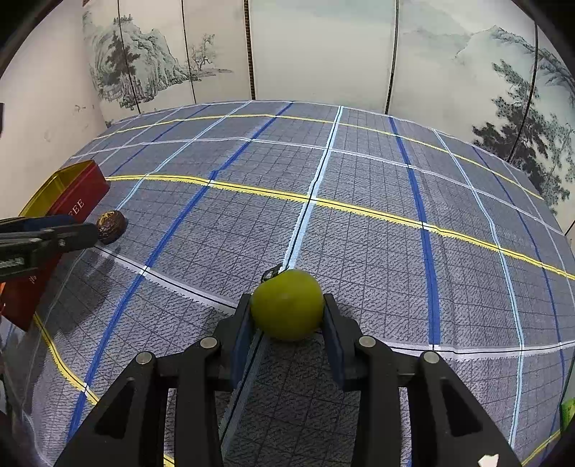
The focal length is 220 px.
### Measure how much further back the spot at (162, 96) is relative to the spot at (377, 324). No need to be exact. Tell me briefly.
Around 83 cm, I think.

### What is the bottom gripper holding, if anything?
Its fingers are on either side of a round green fruit resting on the cloth, but a firm grip isn't plain to see.

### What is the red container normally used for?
Holding or storing things

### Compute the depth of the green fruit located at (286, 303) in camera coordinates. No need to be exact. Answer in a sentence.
The green fruit located at (286, 303) sits about 10 cm away.

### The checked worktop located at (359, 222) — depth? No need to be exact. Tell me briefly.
About 17 cm from the camera.

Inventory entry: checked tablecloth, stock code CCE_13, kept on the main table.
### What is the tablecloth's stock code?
The tablecloth's stock code is CCE_13.

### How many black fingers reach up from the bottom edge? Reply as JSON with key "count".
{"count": 2}

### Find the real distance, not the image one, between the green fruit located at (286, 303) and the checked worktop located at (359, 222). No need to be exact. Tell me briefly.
Somewhere around 11 cm.

